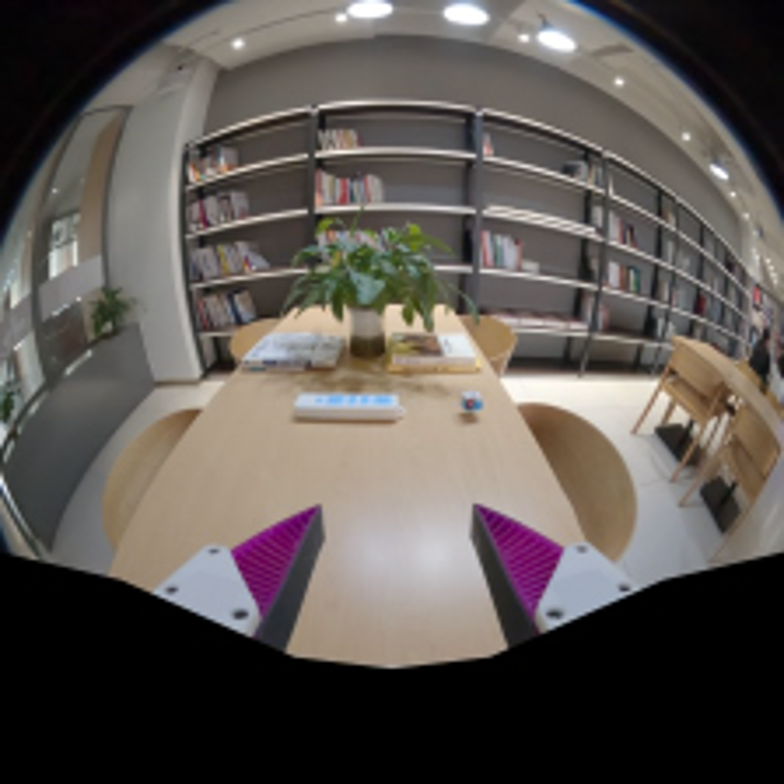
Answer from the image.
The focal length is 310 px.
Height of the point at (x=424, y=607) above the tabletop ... 0 cm
